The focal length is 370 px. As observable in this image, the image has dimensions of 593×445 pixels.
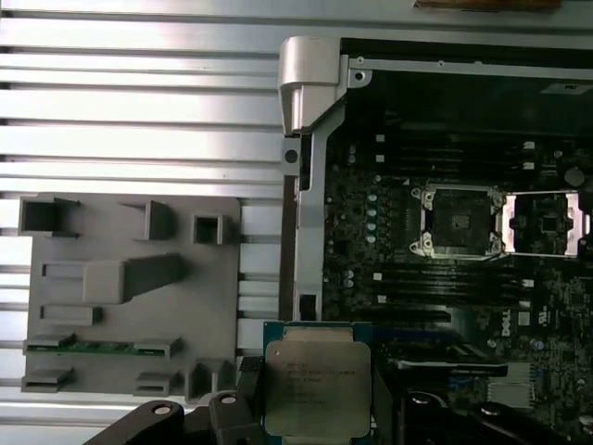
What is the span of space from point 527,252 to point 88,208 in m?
0.46

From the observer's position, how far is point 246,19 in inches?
15.79

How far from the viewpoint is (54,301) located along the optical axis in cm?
38.1

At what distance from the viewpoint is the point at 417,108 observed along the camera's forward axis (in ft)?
1.02

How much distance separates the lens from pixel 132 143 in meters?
0.40

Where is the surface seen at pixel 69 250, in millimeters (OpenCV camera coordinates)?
(-237, 26, 385)

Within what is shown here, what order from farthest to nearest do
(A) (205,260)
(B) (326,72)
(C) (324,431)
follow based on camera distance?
(A) (205,260) > (B) (326,72) > (C) (324,431)

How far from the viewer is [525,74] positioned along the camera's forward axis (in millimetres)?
226

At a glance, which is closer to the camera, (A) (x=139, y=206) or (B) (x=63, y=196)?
(A) (x=139, y=206)

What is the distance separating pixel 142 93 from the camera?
1.308ft

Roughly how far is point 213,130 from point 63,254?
206mm

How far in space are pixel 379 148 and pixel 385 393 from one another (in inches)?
11.27

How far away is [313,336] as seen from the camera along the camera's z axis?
0.503ft

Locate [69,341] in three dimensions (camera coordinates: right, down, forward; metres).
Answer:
(-0.232, 0.119, 0.376)

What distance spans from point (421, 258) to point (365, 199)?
3.20 inches

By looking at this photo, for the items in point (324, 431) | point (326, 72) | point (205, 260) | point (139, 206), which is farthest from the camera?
point (205, 260)

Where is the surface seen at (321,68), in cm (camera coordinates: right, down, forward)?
(1.6, -9.7, 22.5)

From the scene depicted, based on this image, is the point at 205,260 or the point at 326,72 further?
the point at 205,260

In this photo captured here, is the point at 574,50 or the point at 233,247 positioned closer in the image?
the point at 574,50

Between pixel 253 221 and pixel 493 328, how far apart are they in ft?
0.89

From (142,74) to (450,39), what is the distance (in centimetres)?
34.1

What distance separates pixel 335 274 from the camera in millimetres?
369

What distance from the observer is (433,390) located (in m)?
0.37
